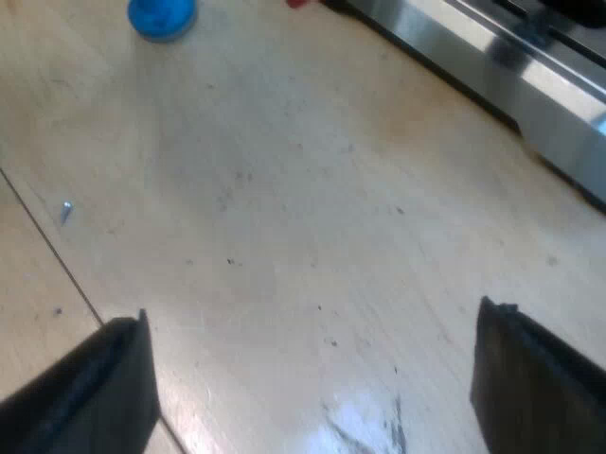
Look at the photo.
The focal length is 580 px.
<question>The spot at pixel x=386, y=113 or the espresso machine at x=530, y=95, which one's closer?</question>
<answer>the espresso machine at x=530, y=95</answer>
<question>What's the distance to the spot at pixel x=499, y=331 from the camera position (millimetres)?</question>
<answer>~102 millimetres</answer>
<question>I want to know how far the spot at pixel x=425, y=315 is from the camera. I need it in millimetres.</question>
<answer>~310 millimetres</answer>
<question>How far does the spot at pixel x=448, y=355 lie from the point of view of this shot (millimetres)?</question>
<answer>~300 millimetres</answer>
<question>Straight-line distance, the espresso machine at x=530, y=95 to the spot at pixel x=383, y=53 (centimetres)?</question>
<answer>~11.8 centimetres</answer>
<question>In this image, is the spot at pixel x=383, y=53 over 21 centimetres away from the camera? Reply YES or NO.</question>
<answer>YES</answer>
